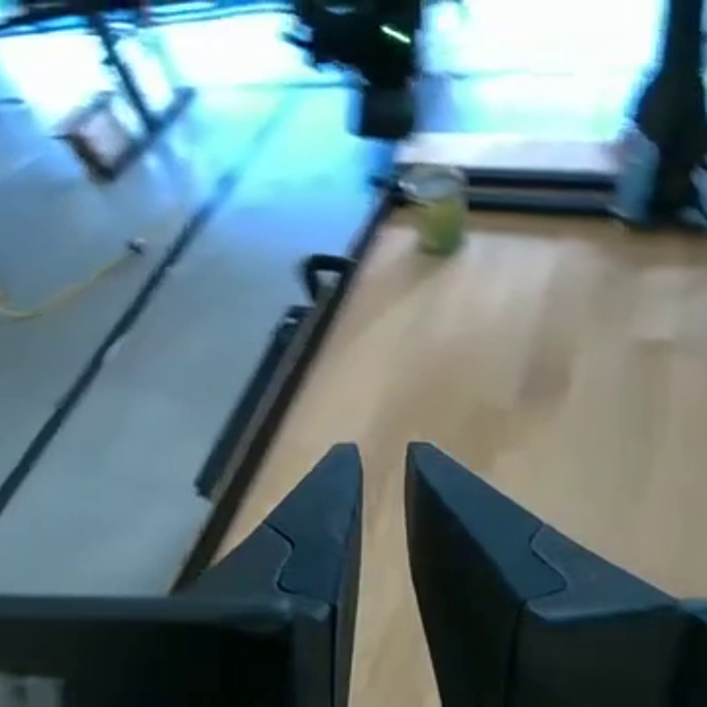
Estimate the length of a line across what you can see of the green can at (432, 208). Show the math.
Physical span ≈ 11.6 cm
Opposite edges: (430, 165), (436, 255)
Apparent span = √((436 − 430)² + (255 − 165)²) = 90 px
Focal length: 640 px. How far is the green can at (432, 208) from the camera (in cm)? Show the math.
Depth = focal length × physical span / apparent span = 640 × 11.6 / 90 = 82.5 cm
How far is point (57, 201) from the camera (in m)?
3.026
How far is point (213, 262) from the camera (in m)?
2.401
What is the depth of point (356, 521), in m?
0.079
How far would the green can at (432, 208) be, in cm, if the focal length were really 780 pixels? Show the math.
Depth = focal length × physical span / apparent span = 780 × 11.6 / 90 = 100.5 cm
